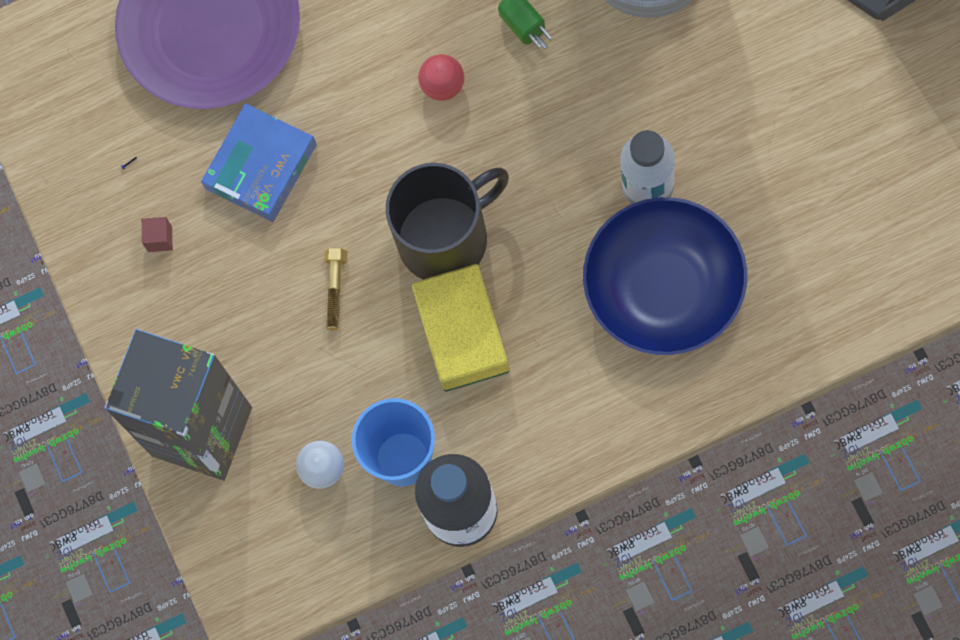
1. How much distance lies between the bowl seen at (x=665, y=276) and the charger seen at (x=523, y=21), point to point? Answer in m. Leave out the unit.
0.27
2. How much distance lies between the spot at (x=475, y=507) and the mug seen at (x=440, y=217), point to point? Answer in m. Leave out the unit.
0.31
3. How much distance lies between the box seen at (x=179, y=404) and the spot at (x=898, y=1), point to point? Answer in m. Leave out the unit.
0.74
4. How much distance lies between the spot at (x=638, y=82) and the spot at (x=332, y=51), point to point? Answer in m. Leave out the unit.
0.29
